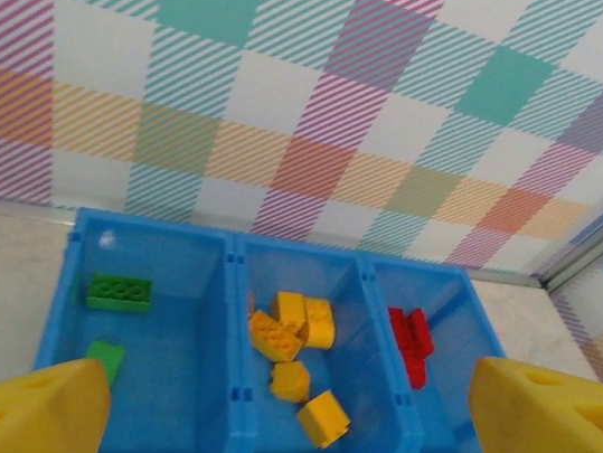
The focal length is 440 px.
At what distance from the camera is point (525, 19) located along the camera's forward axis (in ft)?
1.51

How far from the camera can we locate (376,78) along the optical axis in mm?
486

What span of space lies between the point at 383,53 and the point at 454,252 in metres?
0.41

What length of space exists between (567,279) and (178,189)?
0.72 metres

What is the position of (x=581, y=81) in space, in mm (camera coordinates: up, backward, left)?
(175, -534, -337)

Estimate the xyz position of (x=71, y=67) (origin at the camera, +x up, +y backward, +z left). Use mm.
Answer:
(157, -420, 228)

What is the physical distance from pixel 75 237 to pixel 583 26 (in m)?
0.56

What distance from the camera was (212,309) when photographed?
449 mm

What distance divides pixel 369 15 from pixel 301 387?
387 millimetres

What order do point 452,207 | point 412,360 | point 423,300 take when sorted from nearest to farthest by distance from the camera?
point 412,360
point 423,300
point 452,207

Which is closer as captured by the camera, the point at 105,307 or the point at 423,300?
the point at 105,307

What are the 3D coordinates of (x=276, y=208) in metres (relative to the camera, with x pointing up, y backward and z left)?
(0.025, -0.613, 0.035)

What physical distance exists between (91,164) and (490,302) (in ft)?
2.07

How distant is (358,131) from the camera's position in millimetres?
536

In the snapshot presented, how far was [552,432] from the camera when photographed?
0.07 metres

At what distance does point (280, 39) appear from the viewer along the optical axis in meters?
0.43

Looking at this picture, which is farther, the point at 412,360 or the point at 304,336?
the point at 412,360

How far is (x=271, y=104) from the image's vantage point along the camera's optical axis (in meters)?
0.49

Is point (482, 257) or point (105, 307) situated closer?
point (105, 307)

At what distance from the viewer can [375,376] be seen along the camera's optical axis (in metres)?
0.43

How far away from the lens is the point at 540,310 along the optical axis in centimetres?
76.8

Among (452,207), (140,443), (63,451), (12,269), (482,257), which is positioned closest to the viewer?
(63,451)

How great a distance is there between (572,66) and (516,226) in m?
0.29
